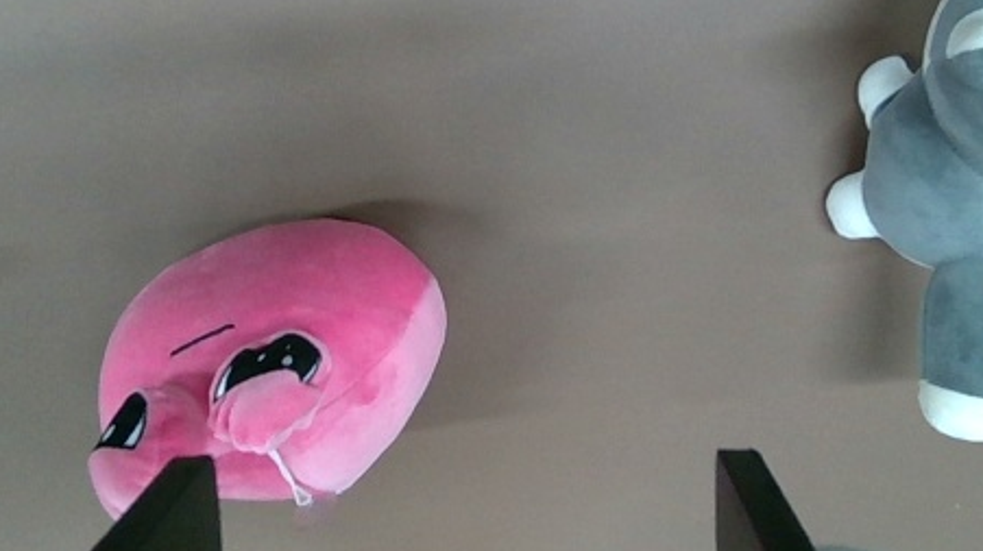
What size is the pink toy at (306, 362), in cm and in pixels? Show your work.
Physical span ≈ 16.7 cm
Opposite edges: (102, 374), (437, 355)
Span in pixels = sqrt((437 - 102)^2 + (374 - 355)^2) = 336 px
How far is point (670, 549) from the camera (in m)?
0.584
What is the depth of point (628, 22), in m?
0.491
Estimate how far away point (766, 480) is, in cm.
13.2
